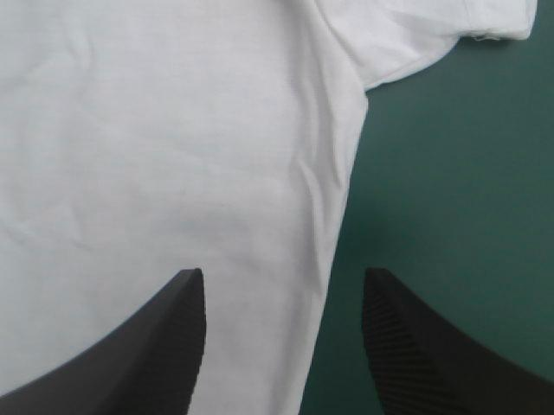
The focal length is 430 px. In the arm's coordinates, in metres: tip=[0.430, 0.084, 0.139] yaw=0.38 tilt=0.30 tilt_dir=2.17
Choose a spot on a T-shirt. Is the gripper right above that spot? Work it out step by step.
T-shirt: at (179, 134)
Where the gripper would land: (287, 253)
Error right in the image ~ -0.046 m
Error up in the image ~ 0.049 m
Image right, in the arm's axes = (cos(yaw), sin(yaw)) = (cos(0.38), sin(0.38)) = (0.929, 0.371)
Image up, in the arm's axes = (-sin(yaw), cos(yaw)) = (-0.371, 0.929)
Move = error right * image right + error up * image up = -0.046 * (0.929, 0.371) + 0.049 * (-0.371, 0.929) = (-0.061, 0.028) m
Target = tip + move = (0.430, 0.084) + (-0.061, 0.028) = (0.369, 0.112) m
Distance to move = sqrt((-0.061)**2 + 0.028**2) = 0.067 m
Lined up (within 0.02 m)? 0.067 >= 0.02, so no
